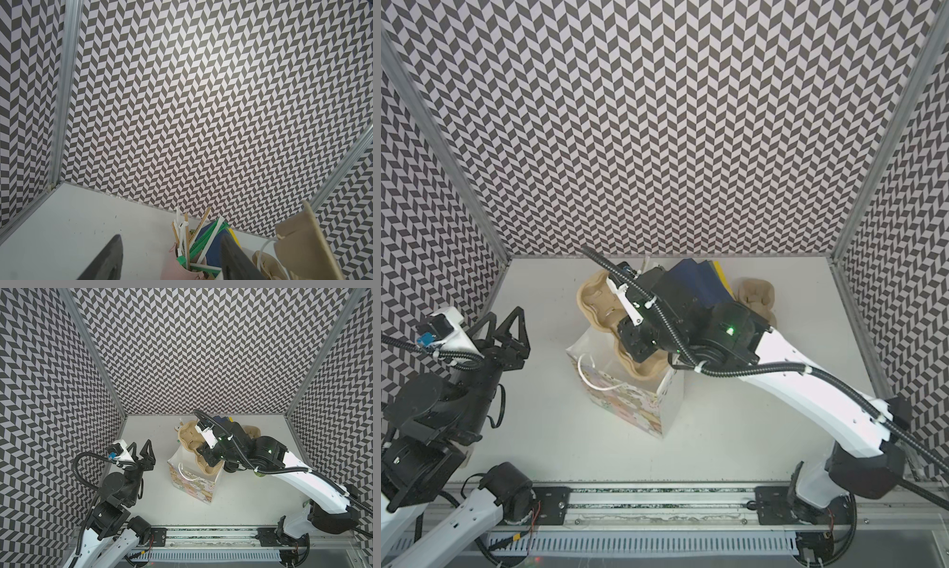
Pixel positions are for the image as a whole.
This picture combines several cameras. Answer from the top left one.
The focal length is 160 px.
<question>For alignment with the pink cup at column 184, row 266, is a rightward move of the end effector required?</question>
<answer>Yes.</answer>
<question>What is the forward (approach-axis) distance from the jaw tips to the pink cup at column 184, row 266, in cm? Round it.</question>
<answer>Approximately 17 cm.</answer>
